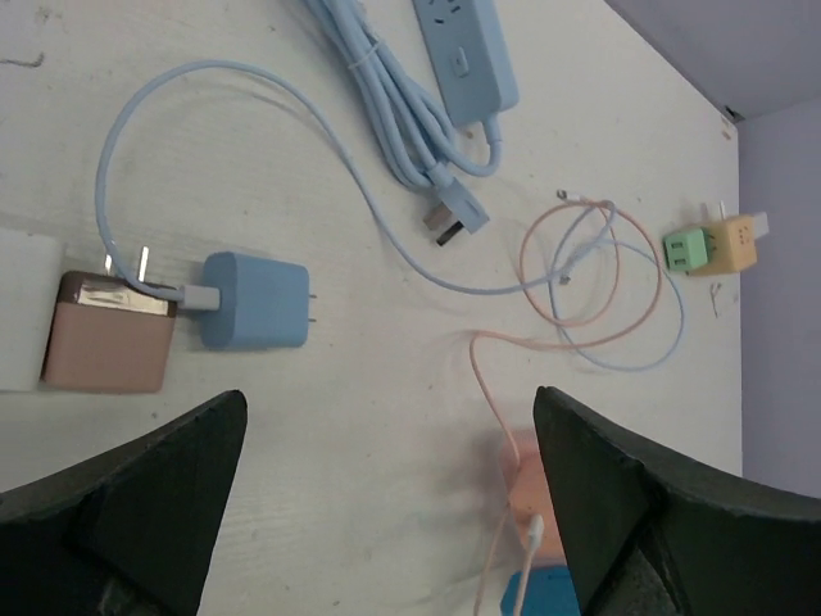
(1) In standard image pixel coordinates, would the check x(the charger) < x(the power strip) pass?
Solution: yes
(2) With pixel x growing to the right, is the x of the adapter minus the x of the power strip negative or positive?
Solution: negative
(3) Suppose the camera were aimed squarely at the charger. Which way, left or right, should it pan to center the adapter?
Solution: left
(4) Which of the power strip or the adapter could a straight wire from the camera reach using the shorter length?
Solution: the adapter
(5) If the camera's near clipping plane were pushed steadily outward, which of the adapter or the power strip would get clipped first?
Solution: the adapter
